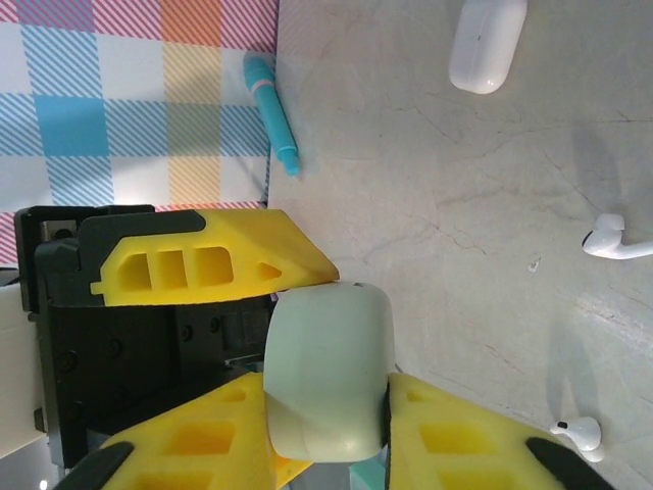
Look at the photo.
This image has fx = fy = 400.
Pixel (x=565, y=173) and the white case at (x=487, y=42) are 9.1cm apart.
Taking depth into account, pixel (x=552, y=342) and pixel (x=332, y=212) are 29.9cm apart.
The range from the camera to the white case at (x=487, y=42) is 23.8cm.
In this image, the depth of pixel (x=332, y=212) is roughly 49.2cm.
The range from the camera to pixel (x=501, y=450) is 6.1cm.
